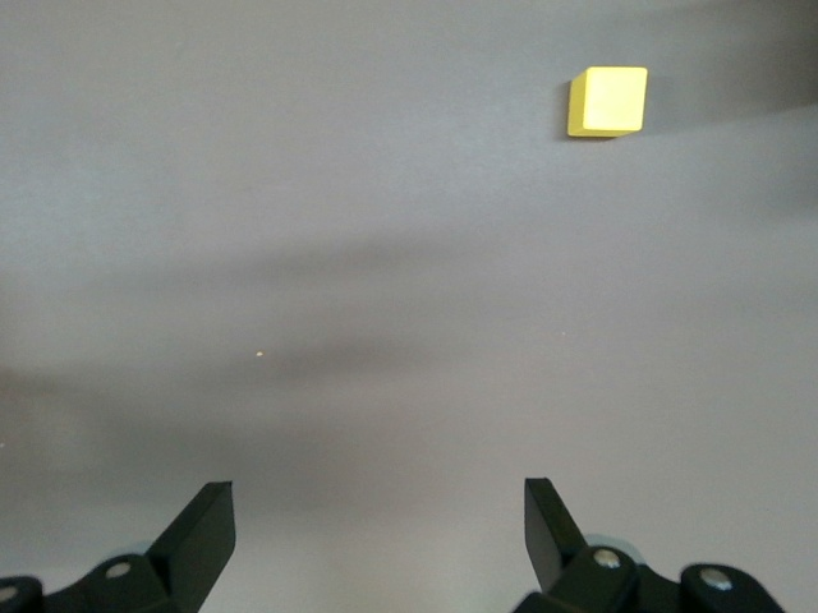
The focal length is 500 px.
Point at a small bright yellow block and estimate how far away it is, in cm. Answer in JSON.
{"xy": [606, 107], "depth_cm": 41.2}
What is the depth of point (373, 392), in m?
0.515
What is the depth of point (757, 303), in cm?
48.7
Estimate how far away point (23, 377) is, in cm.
51.9
